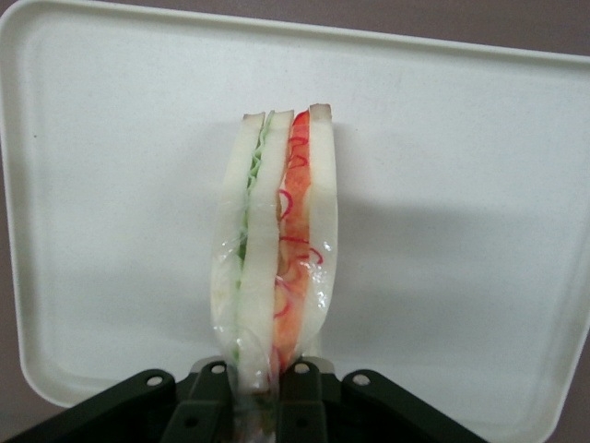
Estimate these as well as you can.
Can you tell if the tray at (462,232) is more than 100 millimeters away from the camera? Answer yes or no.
yes
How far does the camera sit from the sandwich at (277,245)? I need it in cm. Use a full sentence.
The camera sees the sandwich at (277,245) at a depth of 14.9 centimeters.
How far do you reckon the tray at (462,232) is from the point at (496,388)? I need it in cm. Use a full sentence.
Taking depth into account, the tray at (462,232) and the point at (496,388) are 12.4 centimeters apart.
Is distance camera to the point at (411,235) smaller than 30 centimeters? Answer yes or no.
yes
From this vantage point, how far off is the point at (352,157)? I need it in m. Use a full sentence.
The distance between the lens and the point at (352,157) is 0.223 meters.
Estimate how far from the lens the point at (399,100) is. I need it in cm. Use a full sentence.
From the viewpoint of this photo, the point at (399,100) is 21.4 centimeters away.
